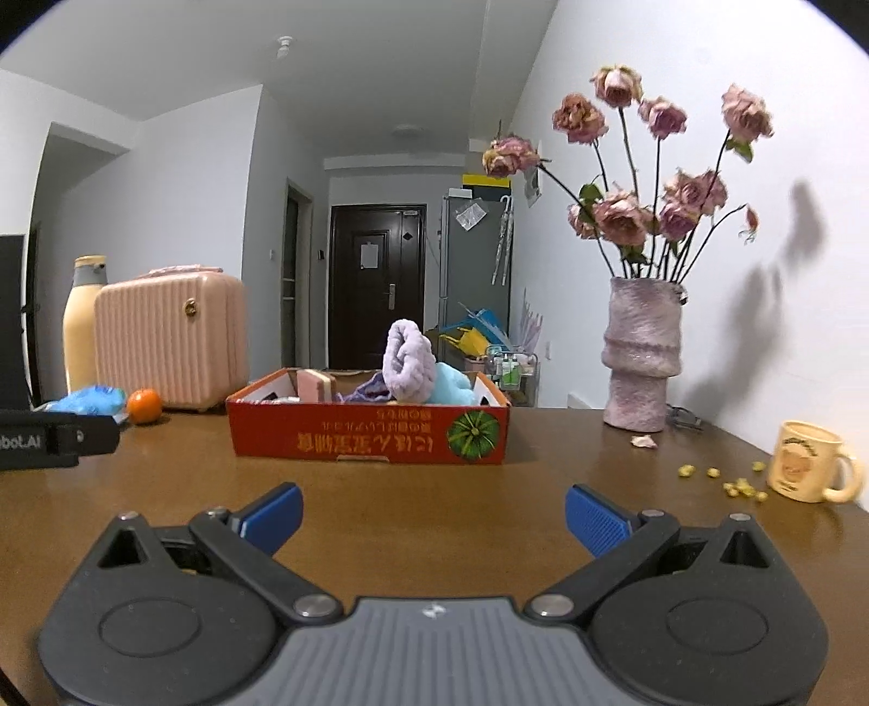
To fit around the lilac fuzzy twist, the fingers should spread 6.1 cm.
The pink vase and the lilac fuzzy twist differ in depth, and the closer of them is the lilac fuzzy twist.
A string stretched from the fluffy light-blue plush toy seen at (x=451, y=383) to the lilac fuzzy twist seen at (x=408, y=361) would measure 7.3 cm.
The Euclidean distance from the pink vase seen at (x=644, y=332) to the box seen at (x=266, y=427) measures 53.2 cm.
